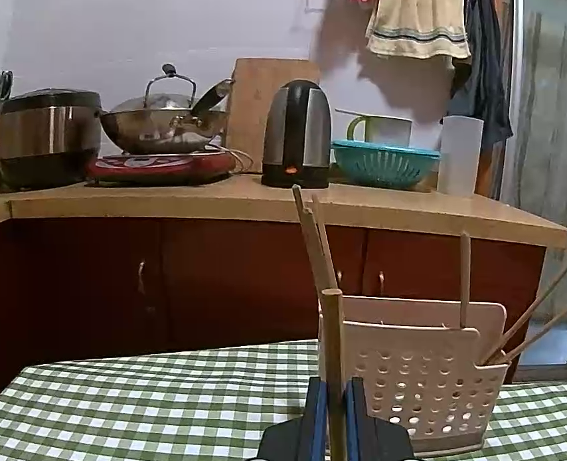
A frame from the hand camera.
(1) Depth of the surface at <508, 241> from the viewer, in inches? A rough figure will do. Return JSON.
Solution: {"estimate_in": 26}
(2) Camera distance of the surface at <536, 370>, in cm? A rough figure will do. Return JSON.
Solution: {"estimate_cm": 151}
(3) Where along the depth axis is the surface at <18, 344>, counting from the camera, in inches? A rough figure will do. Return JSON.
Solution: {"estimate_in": 29}
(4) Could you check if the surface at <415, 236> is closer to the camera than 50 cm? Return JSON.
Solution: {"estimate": false}
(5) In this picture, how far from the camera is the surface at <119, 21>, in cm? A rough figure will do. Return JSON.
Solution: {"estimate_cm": 117}
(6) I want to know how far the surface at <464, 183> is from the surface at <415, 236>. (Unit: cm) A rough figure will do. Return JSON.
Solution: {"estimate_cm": 41}
